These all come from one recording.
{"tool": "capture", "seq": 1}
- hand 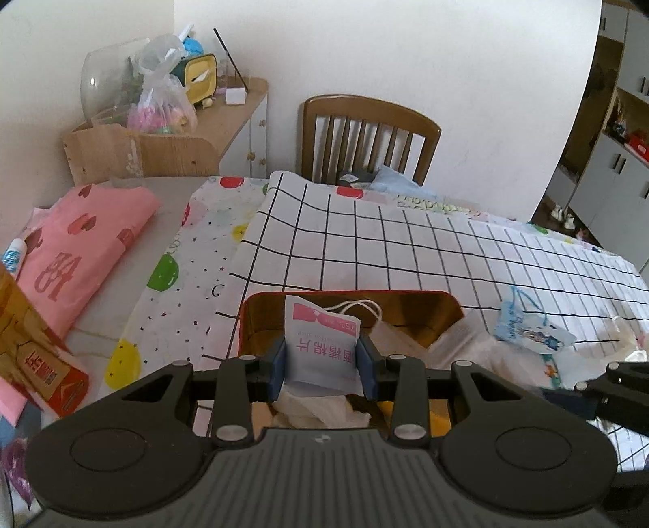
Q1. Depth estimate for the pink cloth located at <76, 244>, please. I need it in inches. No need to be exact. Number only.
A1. 12

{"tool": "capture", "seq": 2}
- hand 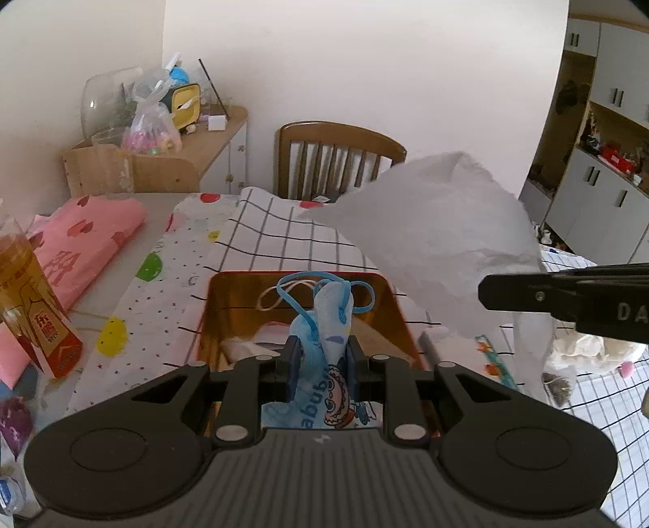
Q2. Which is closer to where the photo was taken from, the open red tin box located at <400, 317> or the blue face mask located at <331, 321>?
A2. blue face mask

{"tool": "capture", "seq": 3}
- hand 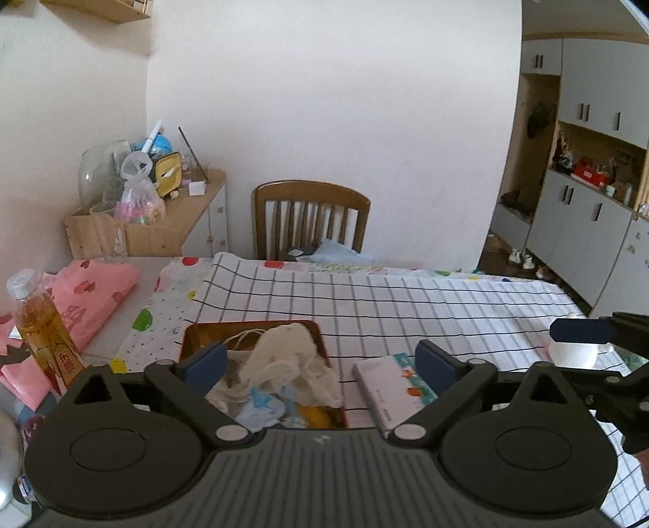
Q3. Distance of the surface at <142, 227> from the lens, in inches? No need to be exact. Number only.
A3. 24

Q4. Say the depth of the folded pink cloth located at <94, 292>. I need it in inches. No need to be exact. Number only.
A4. 18

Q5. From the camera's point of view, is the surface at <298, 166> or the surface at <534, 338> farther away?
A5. surface at <298, 166>

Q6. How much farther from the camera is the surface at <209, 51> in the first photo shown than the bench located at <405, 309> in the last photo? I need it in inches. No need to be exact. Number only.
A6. 8

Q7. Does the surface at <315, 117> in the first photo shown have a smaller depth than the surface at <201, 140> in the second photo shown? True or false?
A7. false

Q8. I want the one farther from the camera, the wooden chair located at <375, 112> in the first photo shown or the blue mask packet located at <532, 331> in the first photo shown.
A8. wooden chair

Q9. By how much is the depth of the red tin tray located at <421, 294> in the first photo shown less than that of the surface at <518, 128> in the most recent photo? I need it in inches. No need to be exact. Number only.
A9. 85

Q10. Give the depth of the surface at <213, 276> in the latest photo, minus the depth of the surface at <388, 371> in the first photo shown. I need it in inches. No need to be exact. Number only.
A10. 17

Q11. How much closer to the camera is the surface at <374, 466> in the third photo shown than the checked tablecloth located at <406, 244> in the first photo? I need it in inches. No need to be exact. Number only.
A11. 13

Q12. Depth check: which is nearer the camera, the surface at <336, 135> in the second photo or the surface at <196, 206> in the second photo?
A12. surface at <196, 206> in the second photo

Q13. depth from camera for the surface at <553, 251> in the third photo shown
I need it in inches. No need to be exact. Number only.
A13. 81

